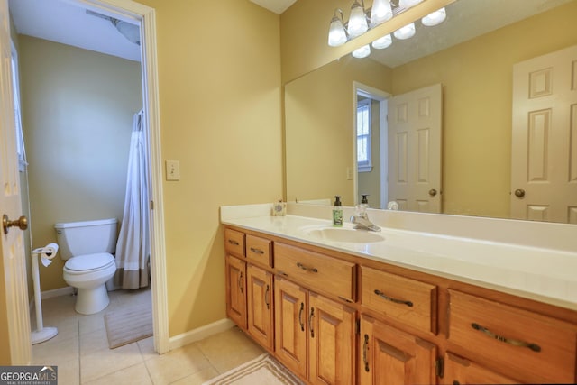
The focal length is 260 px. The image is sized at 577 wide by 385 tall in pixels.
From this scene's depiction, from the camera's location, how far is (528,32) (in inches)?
40.4

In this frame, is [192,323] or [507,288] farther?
[192,323]

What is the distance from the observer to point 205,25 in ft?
5.75

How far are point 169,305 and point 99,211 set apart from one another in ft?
5.23

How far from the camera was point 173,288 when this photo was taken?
1682mm

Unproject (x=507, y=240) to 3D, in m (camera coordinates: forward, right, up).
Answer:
(1.06, 0.88, -0.19)

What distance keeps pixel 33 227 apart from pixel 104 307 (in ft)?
3.20

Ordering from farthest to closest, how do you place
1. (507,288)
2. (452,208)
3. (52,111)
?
(52,111)
(452,208)
(507,288)

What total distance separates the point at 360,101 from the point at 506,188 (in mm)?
907

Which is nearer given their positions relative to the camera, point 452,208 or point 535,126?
point 535,126

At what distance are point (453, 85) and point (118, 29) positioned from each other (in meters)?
2.40

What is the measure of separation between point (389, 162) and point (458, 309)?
952mm

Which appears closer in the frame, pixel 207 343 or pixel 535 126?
pixel 535 126

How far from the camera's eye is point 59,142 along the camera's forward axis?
2.45 meters

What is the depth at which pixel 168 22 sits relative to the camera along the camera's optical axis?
5.28 feet

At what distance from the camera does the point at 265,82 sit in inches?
80.7

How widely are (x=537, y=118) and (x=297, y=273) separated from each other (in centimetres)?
116

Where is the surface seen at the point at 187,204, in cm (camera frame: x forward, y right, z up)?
(171, -66, -8)

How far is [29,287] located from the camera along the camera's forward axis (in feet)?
7.43

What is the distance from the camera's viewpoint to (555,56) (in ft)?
3.15

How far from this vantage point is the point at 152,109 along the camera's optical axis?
5.14 feet

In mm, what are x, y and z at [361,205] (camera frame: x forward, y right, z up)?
(1536, 429, -74)

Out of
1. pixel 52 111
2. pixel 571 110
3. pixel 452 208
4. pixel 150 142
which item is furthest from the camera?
pixel 52 111
